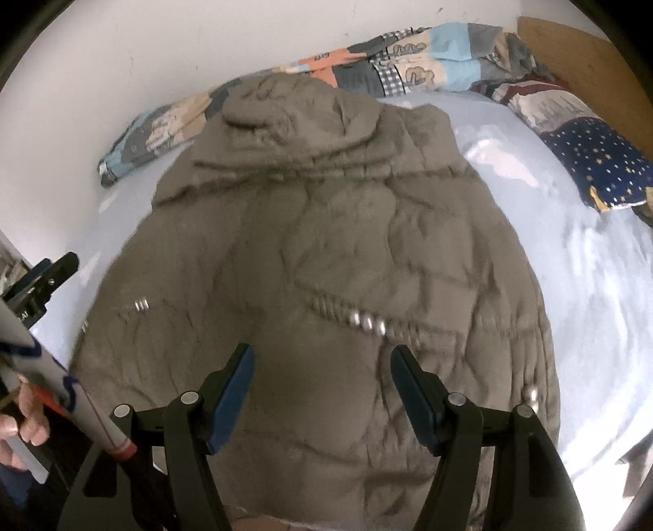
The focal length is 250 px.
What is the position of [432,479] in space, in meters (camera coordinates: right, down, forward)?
(0.071, 0.128, 0.112)

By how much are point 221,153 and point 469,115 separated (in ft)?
1.77

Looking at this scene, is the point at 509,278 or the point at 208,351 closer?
the point at 509,278

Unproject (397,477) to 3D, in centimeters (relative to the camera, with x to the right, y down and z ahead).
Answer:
(4.9, 12.8, 12.1)

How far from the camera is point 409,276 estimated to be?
0.591ft

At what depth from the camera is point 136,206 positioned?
1.619ft

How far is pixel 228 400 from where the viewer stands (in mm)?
76

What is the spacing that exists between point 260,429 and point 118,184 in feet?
3.60

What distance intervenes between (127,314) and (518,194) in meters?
0.53

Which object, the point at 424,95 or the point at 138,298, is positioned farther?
the point at 424,95

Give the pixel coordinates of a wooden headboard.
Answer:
[584, 61]

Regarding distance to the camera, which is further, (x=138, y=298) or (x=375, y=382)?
(x=138, y=298)

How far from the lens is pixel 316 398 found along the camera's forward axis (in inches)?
6.11

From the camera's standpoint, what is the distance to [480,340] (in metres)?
0.14

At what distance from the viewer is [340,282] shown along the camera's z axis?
0.625 ft

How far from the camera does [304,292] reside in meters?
0.20

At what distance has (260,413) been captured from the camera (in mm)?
160

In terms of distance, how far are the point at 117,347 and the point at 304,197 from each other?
28.8 centimetres
